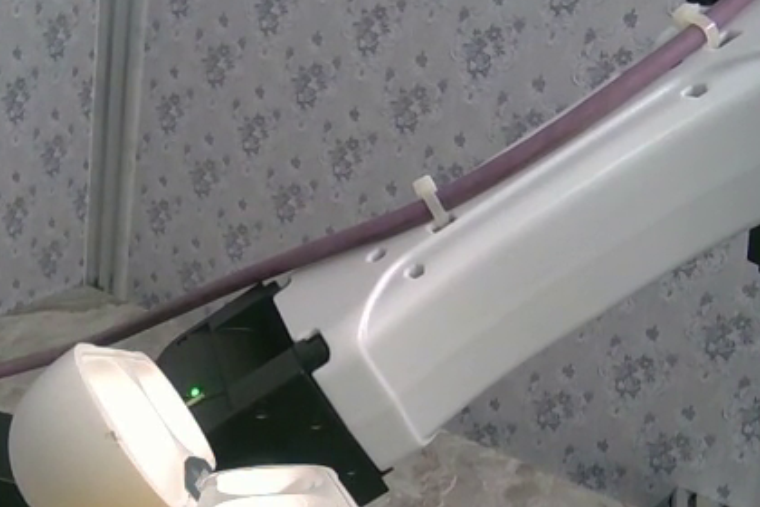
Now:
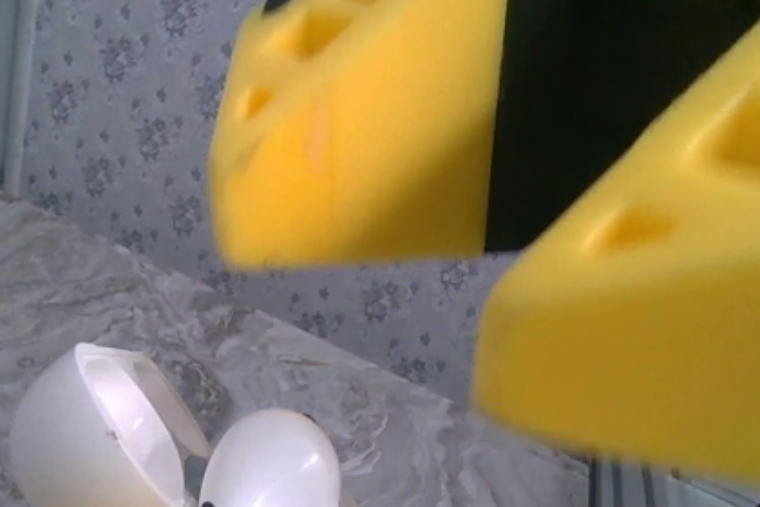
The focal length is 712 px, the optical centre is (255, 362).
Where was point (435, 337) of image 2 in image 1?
[504, 402]
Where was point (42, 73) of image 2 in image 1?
[142, 194]
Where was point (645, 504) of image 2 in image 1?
out of view
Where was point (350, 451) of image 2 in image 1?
out of view
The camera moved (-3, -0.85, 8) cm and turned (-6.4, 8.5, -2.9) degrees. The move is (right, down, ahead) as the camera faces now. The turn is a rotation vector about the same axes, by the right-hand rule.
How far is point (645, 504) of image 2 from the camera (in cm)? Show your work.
Same point in image 1: out of view, so can't triangulate
Depth ~ 61.5 cm
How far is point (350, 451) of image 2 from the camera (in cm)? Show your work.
Same point in image 1: out of view, so can't triangulate
Depth ~ 56.1 cm
